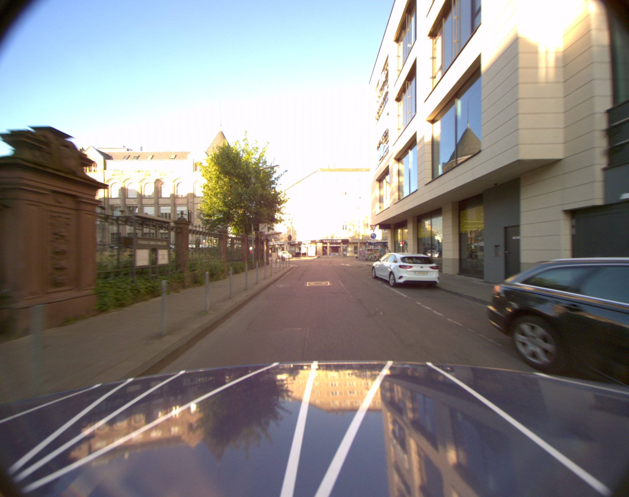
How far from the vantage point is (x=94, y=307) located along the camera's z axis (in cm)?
467

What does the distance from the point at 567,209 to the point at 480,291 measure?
3.47 m

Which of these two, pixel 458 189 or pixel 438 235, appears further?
pixel 438 235

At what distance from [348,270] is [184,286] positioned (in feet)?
40.4

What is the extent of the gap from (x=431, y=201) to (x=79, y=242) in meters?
12.5

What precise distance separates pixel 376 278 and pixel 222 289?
24.3 feet

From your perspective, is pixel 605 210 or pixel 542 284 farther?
pixel 605 210

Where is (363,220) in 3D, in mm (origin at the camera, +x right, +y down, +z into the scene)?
(9705, -6215, 44729)

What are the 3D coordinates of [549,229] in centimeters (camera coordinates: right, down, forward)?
(690, -63, 653)

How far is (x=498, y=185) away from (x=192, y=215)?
4841 cm

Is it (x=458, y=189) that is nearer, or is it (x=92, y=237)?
(x=92, y=237)

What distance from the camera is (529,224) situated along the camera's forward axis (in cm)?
715

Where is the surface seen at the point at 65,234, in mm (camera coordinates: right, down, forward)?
(-4826, -316, 4265)

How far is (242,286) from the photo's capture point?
9434 mm

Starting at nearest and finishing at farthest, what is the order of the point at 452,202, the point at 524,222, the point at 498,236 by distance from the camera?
the point at 524,222, the point at 498,236, the point at 452,202

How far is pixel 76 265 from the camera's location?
441 cm

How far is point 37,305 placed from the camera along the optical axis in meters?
3.79

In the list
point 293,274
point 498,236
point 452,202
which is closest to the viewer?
point 498,236

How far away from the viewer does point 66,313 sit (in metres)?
4.16

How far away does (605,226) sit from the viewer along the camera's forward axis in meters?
5.48

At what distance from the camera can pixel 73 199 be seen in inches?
171

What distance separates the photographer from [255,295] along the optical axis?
7.93 metres

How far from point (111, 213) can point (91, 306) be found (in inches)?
85.6
